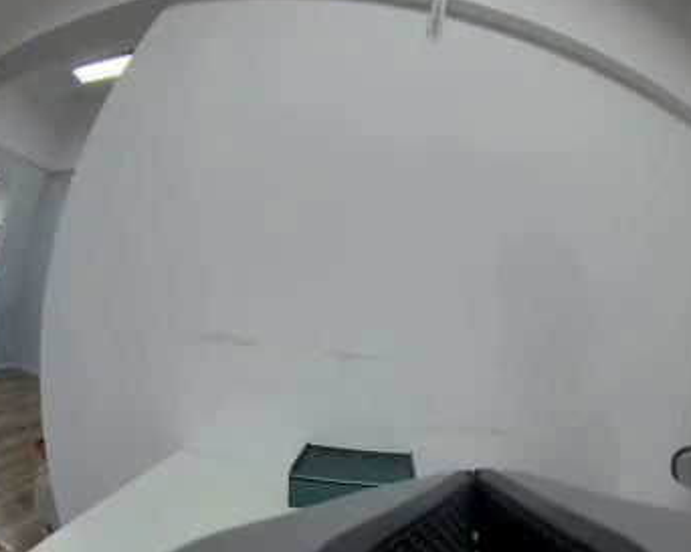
The estimated depth of the point at <374, 338> from the camera is 655 mm.
Ranking the point at <221, 381> and the point at <382, 57> by depth, the farther comes out as the point at <382, 57>.
The distance between the camera and the point at <330, 371> comes out to 656 mm.
Of the two, the point at <409, 409> and the point at <241, 282>, the farther is the point at <241, 282>.
The range from the camera to the point at <475, 189> is 692 mm.
